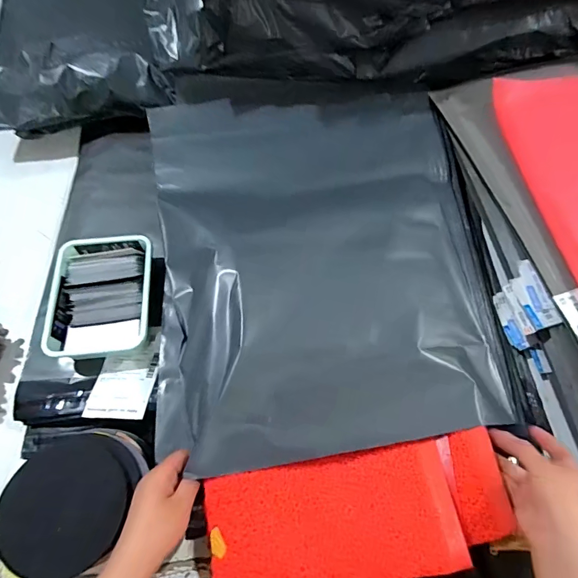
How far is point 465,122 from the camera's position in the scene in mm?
623

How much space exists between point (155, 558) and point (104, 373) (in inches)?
9.73

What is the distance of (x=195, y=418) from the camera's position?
1.406 ft

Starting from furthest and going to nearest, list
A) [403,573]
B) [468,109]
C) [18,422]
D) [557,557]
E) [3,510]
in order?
1. [468,109]
2. [18,422]
3. [3,510]
4. [403,573]
5. [557,557]

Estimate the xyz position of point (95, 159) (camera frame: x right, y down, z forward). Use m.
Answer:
(-0.328, -0.217, 0.710)

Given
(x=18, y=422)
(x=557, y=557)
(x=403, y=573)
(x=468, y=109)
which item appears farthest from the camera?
(x=468, y=109)

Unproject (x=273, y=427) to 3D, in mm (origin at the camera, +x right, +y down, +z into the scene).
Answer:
(-16, 148, 413)

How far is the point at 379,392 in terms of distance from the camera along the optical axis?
1.434ft

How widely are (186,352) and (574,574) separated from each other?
16.63 inches

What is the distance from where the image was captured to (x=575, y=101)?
0.578 meters

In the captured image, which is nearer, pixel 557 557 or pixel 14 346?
pixel 557 557

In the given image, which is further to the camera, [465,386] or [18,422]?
[18,422]

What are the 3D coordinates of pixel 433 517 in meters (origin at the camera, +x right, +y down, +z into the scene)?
(0.141, 0.224, 0.366)

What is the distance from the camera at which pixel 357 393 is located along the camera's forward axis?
437 mm

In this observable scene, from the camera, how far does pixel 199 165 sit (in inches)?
24.90

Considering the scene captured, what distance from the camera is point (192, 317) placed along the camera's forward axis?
1.558ft

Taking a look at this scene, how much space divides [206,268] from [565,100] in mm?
579

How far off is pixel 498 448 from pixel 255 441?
0.842 ft

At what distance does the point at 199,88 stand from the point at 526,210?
540 mm

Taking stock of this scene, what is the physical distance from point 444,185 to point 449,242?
11.4cm

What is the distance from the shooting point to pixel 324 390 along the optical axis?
436 millimetres

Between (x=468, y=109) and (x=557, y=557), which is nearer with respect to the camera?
(x=557, y=557)

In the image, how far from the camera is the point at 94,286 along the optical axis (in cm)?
55.9
